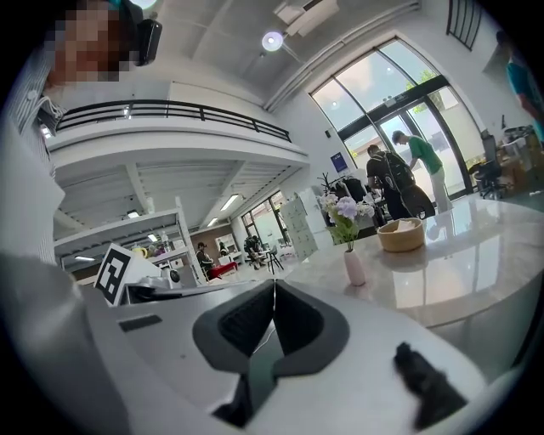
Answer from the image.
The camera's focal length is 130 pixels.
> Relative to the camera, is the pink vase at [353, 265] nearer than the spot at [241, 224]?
yes
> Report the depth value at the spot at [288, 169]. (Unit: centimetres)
381.0cm or so.
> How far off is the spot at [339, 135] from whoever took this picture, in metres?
Roughly 2.857m.
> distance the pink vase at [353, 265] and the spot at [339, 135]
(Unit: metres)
roughly 3.733m
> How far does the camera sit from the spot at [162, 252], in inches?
Roughly 38.4in from the viewpoint.
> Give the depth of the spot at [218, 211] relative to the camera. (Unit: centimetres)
438.7cm from the camera.
